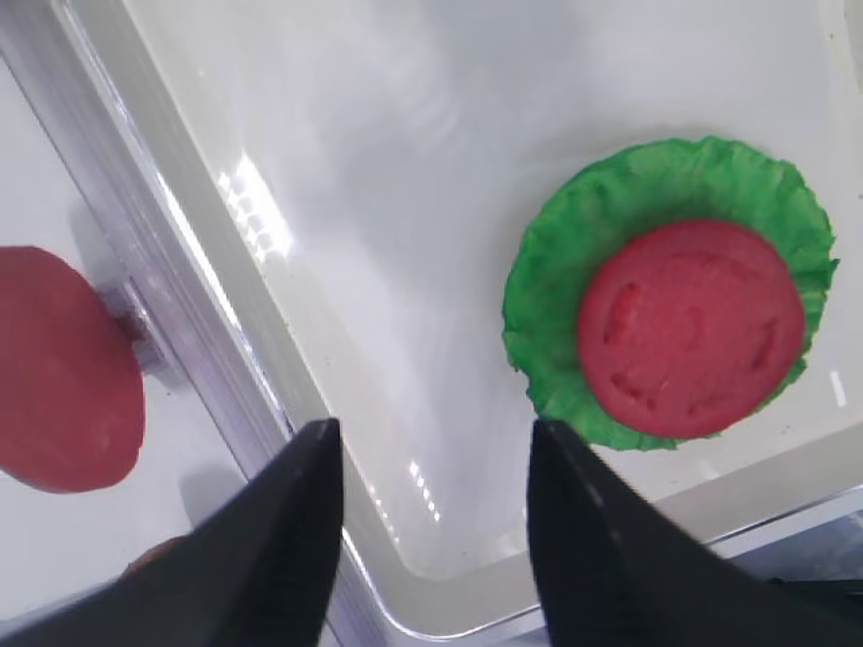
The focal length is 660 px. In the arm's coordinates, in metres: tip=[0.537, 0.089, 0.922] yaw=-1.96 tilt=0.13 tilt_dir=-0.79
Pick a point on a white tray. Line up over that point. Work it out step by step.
White tray: pixel (379, 142)
Where the gripper would land: (413, 277)
Error right in the picture ≈ -0.011 m
Error up in the picture ≈ 0.051 m
Picture right, in the arm's axes = (cos(yaw), sin(yaw)) = (cos(-1.96), sin(-1.96)) = (-0.379, -0.925)
Picture up, in the arm's axes = (-sin(yaw), cos(yaw)) = (0.925, -0.379)
Move = error right × picture right + error up × picture up = -0.011 × (-0.379, -0.925) + 0.051 × (0.925, -0.379) = (0.051, -0.009) m
Goal = tip + move = (0.537, 0.089) + (0.051, -0.009) = (0.588, 0.080) m
Distance to move = √(0.051² + (-0.009)²) = 0.052 m
Lined up to begin with (within 0.02 m)? 0.052 ≥ 0.02, so no
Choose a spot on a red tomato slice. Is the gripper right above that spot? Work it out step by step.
Red tomato slice: pixel (691, 326)
Where the gripper would land: (413, 277)
Error right in the picture ≈ 0.096 m
Error up in the picture ≈ -0.013 m
Picture right, in the arm's axes = (cos(yaw), sin(yaw)) = (cos(-1.96), sin(-1.96)) = (-0.379, -0.925)
Picture up, in the arm's axes = (-sin(yaw), cos(yaw)) = (0.925, -0.379)
Move = error right × picture right + error up × picture up = 0.096 × (-0.379, -0.925) + (-0.013) × (0.925, -0.379) = (-0.048, -0.084) m
Goal = tip + move = (0.537, 0.089) + (-0.048, -0.084) = (0.489, 0.005) m
Distance to move = √((-0.048)² + (-0.084)²) = 0.097 m
Lined up (within 0.02 m)? 0.097 ≥ 0.02, so no
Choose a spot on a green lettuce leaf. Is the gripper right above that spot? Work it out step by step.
Green lettuce leaf: pixel (661, 182)
Where the gripper would land: (413, 277)
Error right in the picture ≈ 0.084 m
Error up in the picture ≈ 0.037 m
Picture right, in the arm's axes = (cos(yaw), sin(yaw)) = (cos(-1.96), sin(-1.96)) = (-0.379, -0.925)
Picture up, in the arm's axes = (-sin(yaw), cos(yaw)) = (0.925, -0.379)
Move = error right × picture right + error up × picture up = 0.084 × (-0.379, -0.925) + 0.037 × (0.925, -0.379) = (0.002, -0.092) m
Goal = tip + move = (0.537, 0.089) + (0.002, -0.092) = (0.539, -0.003) m
Distance to move = √(0.002² + (-0.092)²) = 0.092 m
Lined up (within 0.02 m)? 0.092 ≥ 0.02, so no
